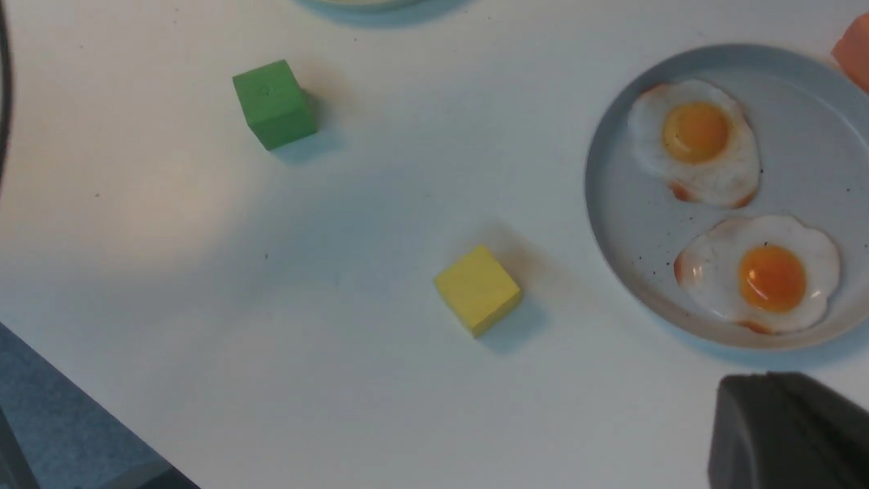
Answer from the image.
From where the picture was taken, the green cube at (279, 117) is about 43.2 centimetres away.
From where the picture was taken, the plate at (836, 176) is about 43.8 centimetres away.
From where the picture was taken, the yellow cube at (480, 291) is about 39.7 centimetres away.
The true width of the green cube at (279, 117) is 3.6 centimetres.
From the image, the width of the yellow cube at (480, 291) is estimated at 3.5 centimetres.
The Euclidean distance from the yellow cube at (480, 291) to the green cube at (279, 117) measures 15.9 centimetres.
